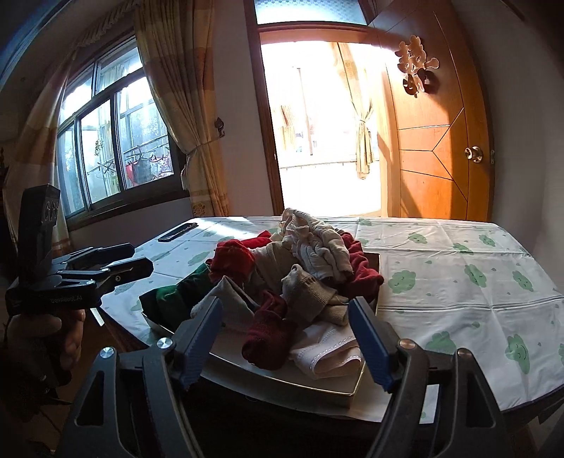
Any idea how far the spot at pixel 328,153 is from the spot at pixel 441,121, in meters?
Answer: 2.197
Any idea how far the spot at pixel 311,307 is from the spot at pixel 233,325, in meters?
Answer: 0.102
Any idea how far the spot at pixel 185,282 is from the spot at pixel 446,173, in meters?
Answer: 1.047
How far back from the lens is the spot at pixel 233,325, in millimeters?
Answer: 249
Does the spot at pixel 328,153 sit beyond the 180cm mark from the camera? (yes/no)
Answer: yes
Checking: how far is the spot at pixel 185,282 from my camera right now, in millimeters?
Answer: 289
